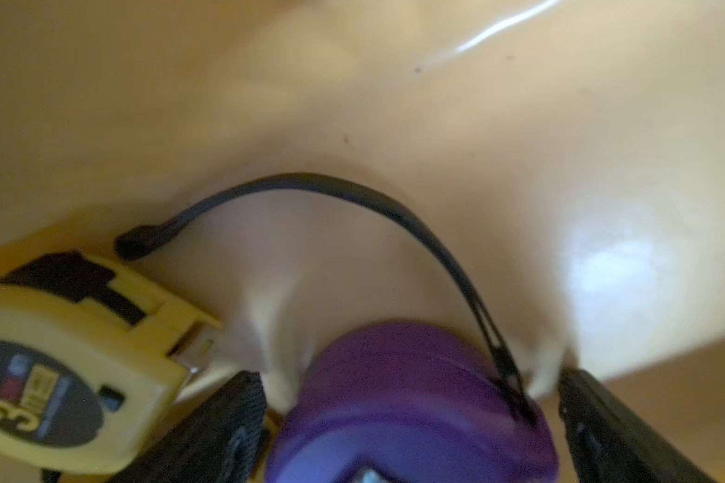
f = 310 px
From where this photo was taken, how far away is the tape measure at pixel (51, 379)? 7.1 cm.
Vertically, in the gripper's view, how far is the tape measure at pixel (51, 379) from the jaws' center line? Up 2.5 cm.
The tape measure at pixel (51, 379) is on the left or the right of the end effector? Left.
